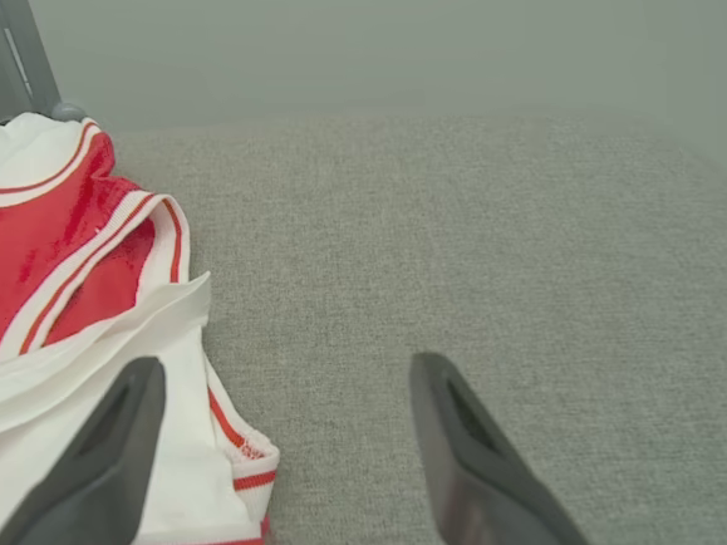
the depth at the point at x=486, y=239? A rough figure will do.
Approximately 30 centimetres

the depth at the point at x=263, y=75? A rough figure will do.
Approximately 64 centimetres

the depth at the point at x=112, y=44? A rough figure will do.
Approximately 59 centimetres

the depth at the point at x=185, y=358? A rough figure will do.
Approximately 22 centimetres

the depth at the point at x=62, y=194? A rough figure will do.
Approximately 27 centimetres

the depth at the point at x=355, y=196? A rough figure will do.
Approximately 31 centimetres

